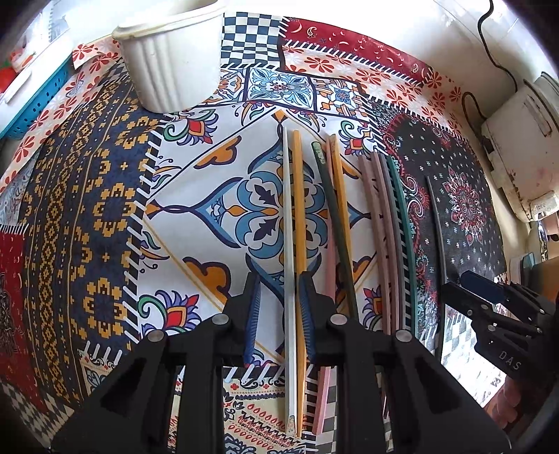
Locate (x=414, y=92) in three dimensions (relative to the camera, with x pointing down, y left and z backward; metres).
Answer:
(-0.223, -0.226, -0.258)

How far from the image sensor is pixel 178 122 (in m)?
0.150

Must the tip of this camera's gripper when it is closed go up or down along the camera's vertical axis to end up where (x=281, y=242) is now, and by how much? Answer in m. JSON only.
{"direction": "up", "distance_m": 0.023}

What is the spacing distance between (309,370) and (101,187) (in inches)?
8.10

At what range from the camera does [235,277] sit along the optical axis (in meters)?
0.129

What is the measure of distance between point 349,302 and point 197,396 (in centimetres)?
11.0

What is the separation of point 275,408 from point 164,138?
21.7cm

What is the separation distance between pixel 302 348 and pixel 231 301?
0.064 meters

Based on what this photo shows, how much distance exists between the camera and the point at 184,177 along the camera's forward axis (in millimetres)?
141

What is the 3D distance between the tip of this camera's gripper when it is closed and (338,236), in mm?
49

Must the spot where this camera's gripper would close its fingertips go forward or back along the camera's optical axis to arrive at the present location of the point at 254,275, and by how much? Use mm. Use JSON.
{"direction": "back", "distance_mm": 20}

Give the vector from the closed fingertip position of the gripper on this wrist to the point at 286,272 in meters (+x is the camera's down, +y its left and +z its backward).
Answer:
(-0.005, -0.004, -0.004)

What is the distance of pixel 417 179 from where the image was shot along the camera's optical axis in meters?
0.186

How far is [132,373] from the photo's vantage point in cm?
4.5

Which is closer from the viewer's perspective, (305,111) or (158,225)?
(158,225)

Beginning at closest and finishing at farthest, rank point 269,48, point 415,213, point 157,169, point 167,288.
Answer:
point 167,288 → point 157,169 → point 415,213 → point 269,48

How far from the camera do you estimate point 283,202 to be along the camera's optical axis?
149 millimetres

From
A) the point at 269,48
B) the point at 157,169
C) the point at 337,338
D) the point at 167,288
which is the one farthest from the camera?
the point at 269,48

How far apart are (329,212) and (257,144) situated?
0.076 m

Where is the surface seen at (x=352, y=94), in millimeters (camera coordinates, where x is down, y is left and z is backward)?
(-150, -84, -205)

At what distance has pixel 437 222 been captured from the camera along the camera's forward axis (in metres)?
0.174

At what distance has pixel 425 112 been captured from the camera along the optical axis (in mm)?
241

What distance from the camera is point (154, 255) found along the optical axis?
0.122m

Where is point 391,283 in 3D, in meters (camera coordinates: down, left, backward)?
(0.045, -0.086, -0.145)

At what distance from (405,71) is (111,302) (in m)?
0.466

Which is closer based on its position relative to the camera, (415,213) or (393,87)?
(415,213)

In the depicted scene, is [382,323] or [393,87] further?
[393,87]
